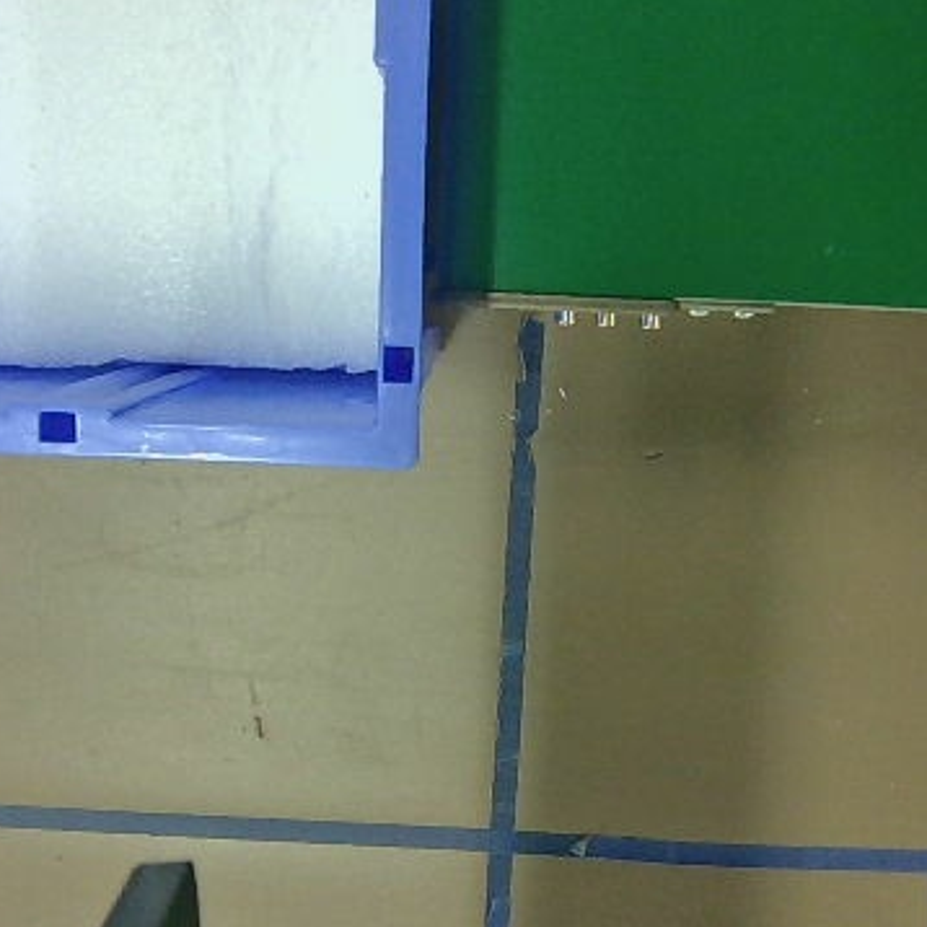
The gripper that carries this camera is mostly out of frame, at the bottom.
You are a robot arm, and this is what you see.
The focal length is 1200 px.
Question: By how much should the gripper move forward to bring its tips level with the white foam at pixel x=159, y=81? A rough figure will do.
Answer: The white foam at pixel x=159, y=81 is 28 cm ahead.

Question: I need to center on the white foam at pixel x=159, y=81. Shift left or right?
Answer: Left!

